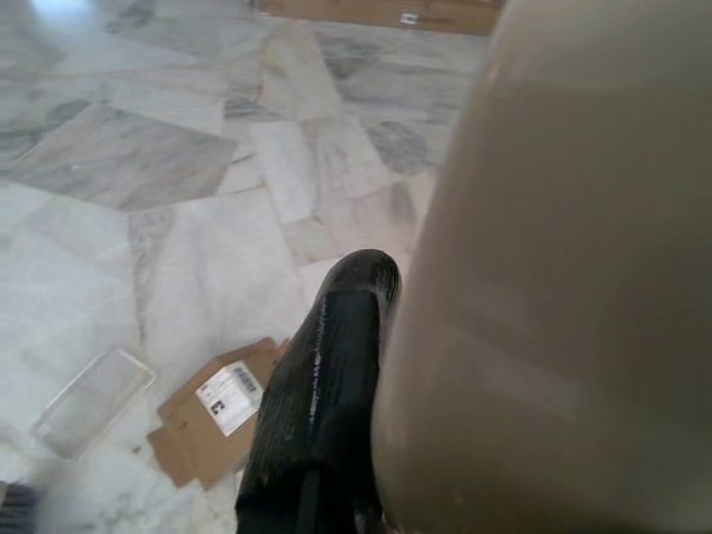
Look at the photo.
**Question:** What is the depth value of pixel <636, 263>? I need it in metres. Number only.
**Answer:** 0.090

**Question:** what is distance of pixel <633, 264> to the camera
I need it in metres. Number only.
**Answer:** 0.090

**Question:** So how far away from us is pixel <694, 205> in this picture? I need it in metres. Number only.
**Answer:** 0.090

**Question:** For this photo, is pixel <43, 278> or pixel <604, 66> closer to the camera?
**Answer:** pixel <604, 66>

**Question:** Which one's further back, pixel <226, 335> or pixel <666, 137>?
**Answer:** pixel <226, 335>

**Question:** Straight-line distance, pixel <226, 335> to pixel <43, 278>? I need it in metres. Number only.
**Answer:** 0.360

